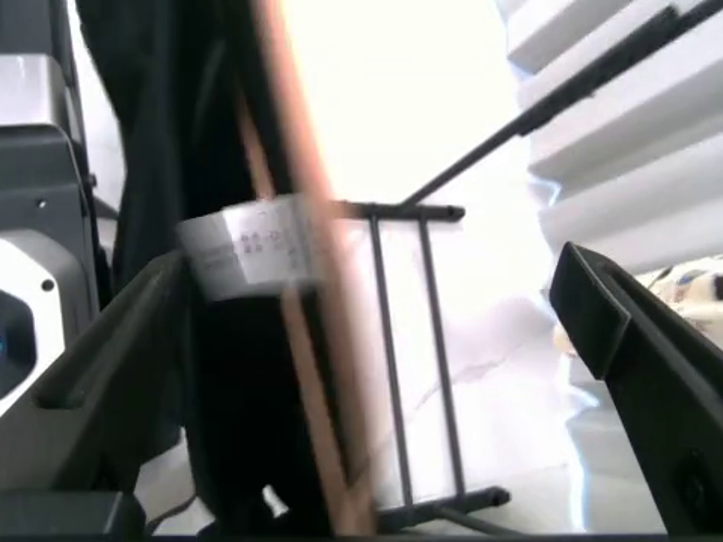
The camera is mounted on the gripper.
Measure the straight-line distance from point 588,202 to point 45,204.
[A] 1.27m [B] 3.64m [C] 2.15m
[A]
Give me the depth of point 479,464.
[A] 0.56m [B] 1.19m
[B]
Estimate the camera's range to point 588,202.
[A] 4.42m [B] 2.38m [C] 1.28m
[C]
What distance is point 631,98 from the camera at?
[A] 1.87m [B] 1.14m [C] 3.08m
[B]
